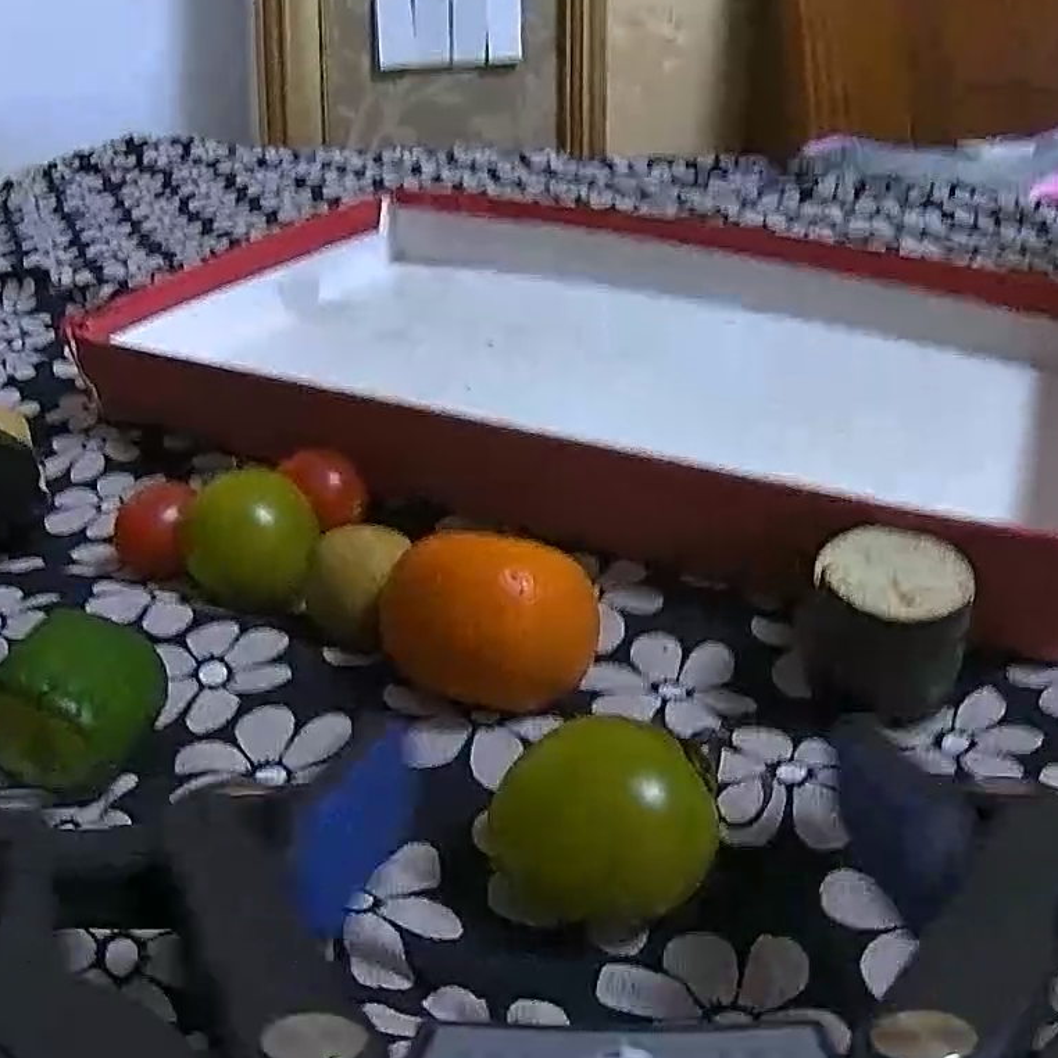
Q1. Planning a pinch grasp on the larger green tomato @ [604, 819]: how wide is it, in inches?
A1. Something like 1.4 in.

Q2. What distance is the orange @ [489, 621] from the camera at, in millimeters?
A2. 188 mm, roughly.

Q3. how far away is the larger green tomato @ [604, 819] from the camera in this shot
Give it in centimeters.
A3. About 14.2 cm.

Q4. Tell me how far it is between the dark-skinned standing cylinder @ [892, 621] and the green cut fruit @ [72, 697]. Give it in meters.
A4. ~0.151 m

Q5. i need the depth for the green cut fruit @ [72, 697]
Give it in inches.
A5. Around 6.4 in.

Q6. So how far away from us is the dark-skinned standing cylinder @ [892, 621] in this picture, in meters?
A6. The dark-skinned standing cylinder @ [892, 621] sits about 0.189 m away.

